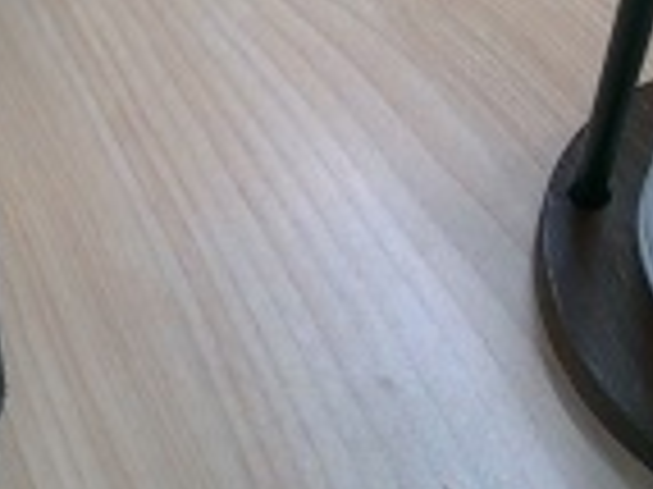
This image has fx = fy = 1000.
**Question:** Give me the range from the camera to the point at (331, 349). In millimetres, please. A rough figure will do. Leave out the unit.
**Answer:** 205

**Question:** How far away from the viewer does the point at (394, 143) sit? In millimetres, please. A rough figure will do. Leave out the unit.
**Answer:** 234

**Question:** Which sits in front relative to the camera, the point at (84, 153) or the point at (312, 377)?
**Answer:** point at (312, 377)

